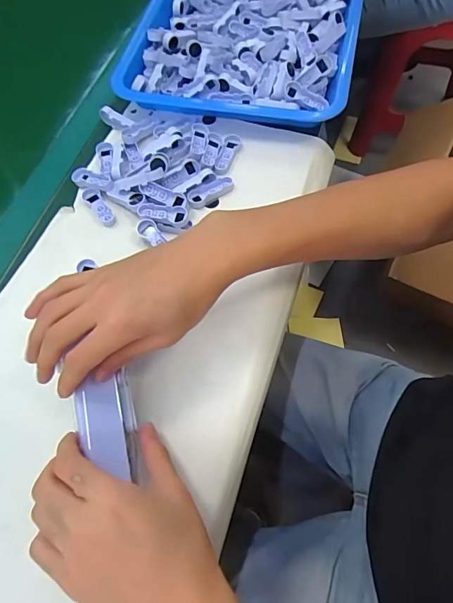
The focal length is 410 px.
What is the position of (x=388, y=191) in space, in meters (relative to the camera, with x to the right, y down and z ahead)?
(0.128, -0.087, 0.323)

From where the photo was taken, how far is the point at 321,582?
42.9 centimetres

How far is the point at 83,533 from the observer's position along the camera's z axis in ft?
0.764

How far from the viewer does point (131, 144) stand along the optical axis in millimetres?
449

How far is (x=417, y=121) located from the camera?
101.2 centimetres

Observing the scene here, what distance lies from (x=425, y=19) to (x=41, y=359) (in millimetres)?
1144

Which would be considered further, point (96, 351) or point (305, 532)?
point (305, 532)

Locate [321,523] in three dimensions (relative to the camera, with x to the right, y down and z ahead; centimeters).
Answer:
(11.3, 26.4, 48.7)

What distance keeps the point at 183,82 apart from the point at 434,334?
2.900ft

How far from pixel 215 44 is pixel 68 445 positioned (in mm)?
473

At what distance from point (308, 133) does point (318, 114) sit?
0.028 meters

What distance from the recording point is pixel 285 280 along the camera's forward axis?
379 millimetres

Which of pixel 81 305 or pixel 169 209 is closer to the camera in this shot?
pixel 81 305

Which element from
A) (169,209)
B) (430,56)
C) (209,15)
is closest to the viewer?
(169,209)

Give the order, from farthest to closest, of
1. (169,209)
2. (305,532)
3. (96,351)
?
(305,532)
(169,209)
(96,351)

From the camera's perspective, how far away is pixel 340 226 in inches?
12.18

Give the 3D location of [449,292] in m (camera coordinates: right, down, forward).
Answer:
(0.433, -0.018, 0.799)

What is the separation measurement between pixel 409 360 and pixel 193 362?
0.913 metres

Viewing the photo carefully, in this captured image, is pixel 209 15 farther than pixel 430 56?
No

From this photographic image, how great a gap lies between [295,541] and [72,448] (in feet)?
1.048

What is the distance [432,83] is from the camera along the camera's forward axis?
1.517 m

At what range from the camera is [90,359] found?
267 mm

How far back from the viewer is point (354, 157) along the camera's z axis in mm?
1385
